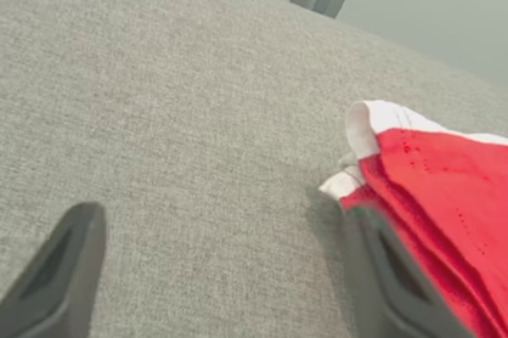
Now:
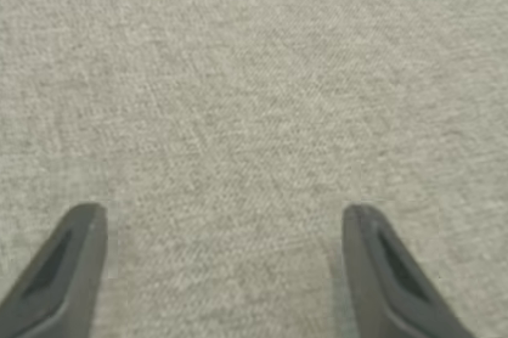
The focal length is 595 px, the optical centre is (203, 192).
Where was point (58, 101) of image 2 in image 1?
[318, 160]
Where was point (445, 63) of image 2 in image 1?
hidden
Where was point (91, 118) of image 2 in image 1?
[331, 173]
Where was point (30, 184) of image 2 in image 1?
[306, 188]
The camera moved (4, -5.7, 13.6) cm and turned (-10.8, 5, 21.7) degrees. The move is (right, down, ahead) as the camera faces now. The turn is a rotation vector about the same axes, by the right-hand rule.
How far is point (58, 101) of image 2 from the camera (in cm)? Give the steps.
Match in image 1: (318, 160)
Lens distortion: small
Corrected for the turn = (318, 160) rotated by (10.8, -5, -21.7) degrees = (227, 17)
Shift in x = 227 - 58 = 169 px
Pixels from centre = 227 - 203 = 24 px
Depth = (focal length * move right - pixels from centre * move ahead) / shift = (595 * 4 - 24 * 13.6) / 169 = (2380 - 326.4) / 169 = 2053.6 / 169 = 12.2 cm
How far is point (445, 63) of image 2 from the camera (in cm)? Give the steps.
Match in image 1: hidden, so can't triangulate
Depth ≈ 15.2 cm
